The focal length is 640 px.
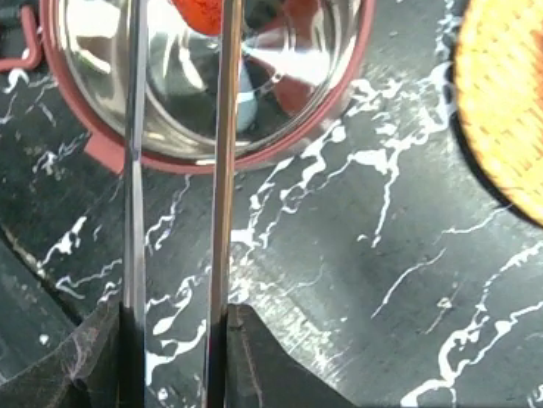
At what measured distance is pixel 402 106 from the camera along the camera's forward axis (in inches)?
13.92

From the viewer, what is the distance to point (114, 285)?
381 millimetres

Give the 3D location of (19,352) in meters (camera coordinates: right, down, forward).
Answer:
(-0.163, 0.096, 0.393)

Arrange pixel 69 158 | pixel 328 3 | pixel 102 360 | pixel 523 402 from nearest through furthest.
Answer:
pixel 102 360, pixel 328 3, pixel 523 402, pixel 69 158

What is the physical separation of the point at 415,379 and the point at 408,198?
0.328 ft

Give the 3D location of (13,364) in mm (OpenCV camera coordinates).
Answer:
(-167, 104, 393)

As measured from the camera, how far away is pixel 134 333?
0.427 feet

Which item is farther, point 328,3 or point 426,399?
point 426,399

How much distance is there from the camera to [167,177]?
1.226 ft

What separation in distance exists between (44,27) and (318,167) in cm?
16.1

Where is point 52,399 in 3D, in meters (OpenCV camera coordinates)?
(-0.030, 0.027, 0.083)

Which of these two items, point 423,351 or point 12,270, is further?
point 12,270

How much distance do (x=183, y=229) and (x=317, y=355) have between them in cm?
10.6

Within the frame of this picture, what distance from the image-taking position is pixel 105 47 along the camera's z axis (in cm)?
30.2

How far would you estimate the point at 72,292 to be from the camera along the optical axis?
1.260ft

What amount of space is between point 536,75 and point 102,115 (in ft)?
0.696

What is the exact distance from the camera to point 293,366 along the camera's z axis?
101mm

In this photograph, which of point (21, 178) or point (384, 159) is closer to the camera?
point (384, 159)

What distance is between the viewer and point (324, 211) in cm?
36.1

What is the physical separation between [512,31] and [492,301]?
0.138 metres

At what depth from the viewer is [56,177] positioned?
0.383m

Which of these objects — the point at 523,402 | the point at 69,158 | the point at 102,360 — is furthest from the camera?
the point at 69,158

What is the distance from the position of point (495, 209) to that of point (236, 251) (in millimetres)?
141
